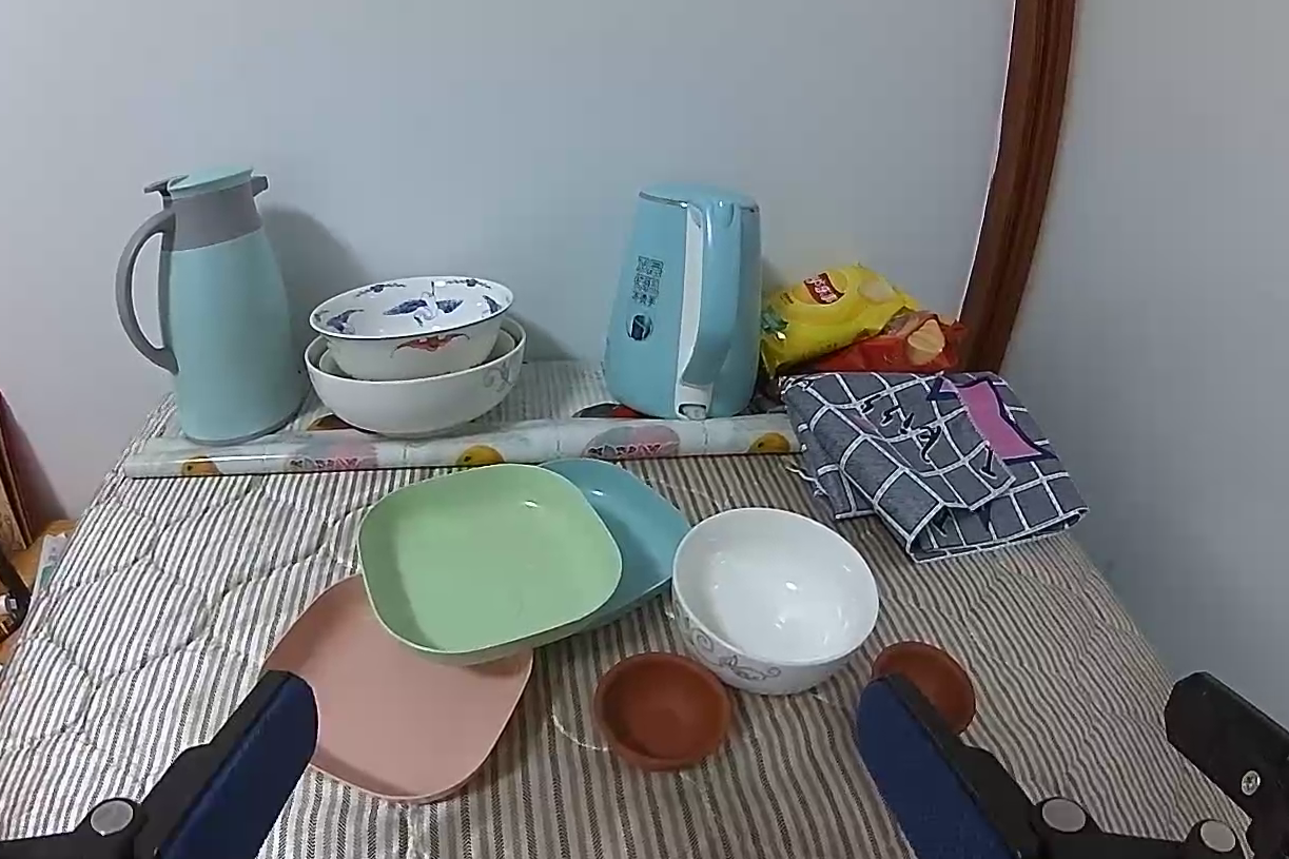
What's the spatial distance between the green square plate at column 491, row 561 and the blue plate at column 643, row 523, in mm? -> approx. 121 mm
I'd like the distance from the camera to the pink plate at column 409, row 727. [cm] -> approx. 32.9 cm
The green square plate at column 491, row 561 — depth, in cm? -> approx. 39.3 cm
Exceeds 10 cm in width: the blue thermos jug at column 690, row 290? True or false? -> true
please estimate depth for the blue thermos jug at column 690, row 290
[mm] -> approx. 503 mm
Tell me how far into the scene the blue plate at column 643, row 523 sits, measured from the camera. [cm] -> approx. 46.1 cm
